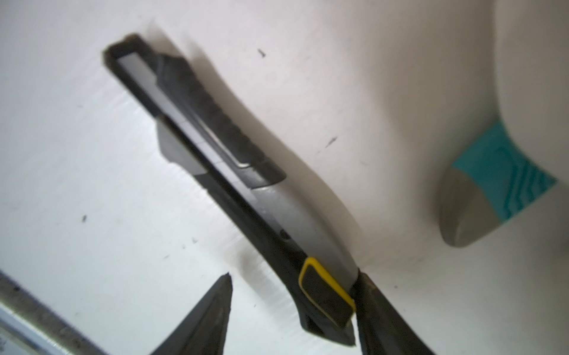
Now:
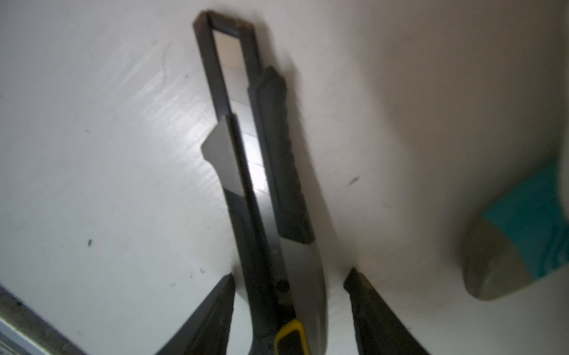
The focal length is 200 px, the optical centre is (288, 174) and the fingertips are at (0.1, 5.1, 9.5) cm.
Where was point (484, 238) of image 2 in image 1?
[454, 188]
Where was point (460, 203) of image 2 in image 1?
[431, 159]
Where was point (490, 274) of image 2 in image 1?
[462, 221]
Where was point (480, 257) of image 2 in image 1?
[451, 206]
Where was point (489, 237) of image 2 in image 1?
[458, 186]
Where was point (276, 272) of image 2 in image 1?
[271, 226]
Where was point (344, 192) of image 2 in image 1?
[323, 153]
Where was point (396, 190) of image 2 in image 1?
[372, 149]
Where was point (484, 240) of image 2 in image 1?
[454, 190]
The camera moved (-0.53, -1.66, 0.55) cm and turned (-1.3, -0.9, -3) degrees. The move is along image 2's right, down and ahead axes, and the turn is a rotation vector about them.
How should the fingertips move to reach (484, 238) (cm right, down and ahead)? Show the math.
Same point in image 1: (454, 188)
Lens distortion: small
With the camera's turn undone = (454, 188) rotated by (1.3, 0.9, 3) degrees = (458, 192)
Shift in y = 192 - 238 = -46 px
Pixels from centre = 192 - 174 = 18 px
Depth = (focal length × move down - pixels from centre × move ahead) / shift = (200 × (-1.66) - 18 × 0.55) / (-46) = (-332 - 9.9) / (-46) = -341.9 / (-46) = 7.4 cm
Right of the camera ≈ 7.3 cm
Down from the camera ≈ 2.2 cm
Offset = (right, down, depth) - fingertips = (7.3, 2.2, 7.4) - (0.1, 5.1, 9.5) = (7.2, -2.9, -2.1) cm
Between the fingers? no
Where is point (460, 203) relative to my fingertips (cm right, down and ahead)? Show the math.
Same point in image 1: (431, 159)
Lens distortion: small
With the camera's turn undone = (431, 159) rotated by (1.3, 0.9, 3) degrees = (437, 162)
Shift in y = 162 - 203 = -41 px
Pixels from centre = 162 - 174 = -12 px
Depth = (focal length × move down - pixels from centre × move ahead) / shift = (200 × (-1.66) - (-12) × 0.55) / (-41) = (-332 - (-6.6)) / (-41) = -325.4 / (-41) = 7.9 cm
Right of the camera = (x - centre x) × depth / focal length = (460 - 288) × 7.9 / 200 = 6.8 cm
Down from the camera = (y - centre y) × depth / focal length = (203 - 174) × 7.9 / 200 = 1.1 cm
Offset = (right, down, depth) - fingertips = (6.8, 1.1, 7.9) - (0.1, 5.1, 9.5) = (6.7, -4.0, -1.6) cm
Between the fingers? no
